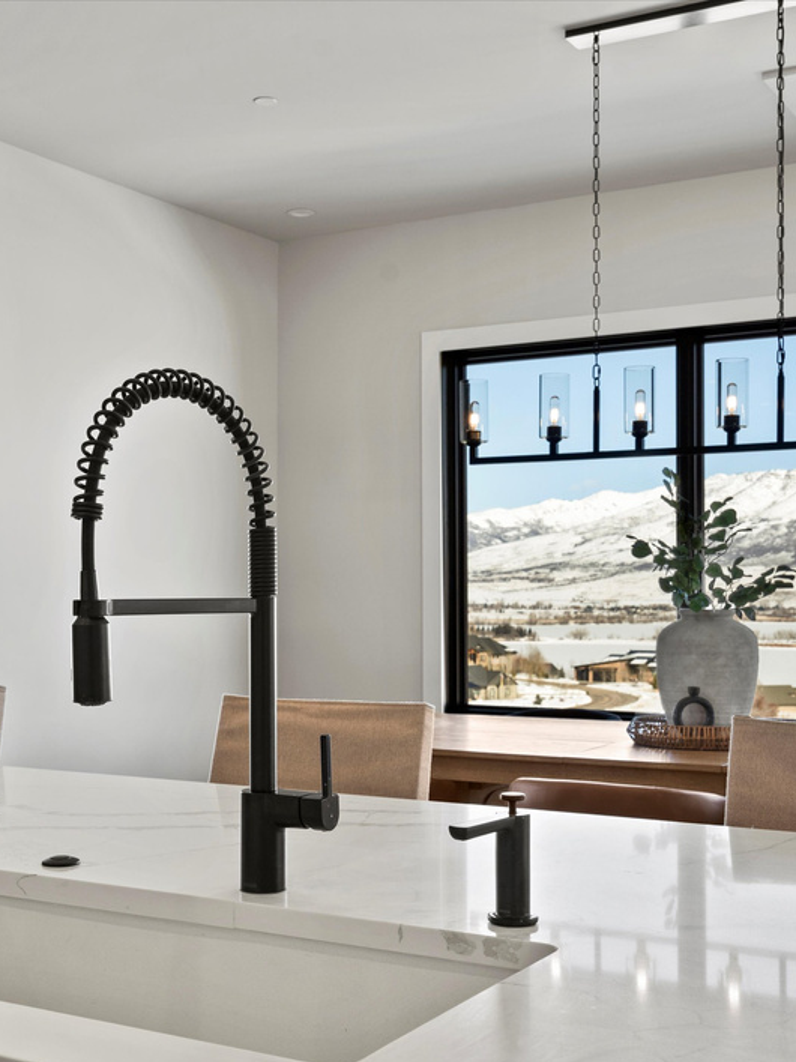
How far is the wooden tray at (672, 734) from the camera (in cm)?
328.7
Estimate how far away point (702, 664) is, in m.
3.422
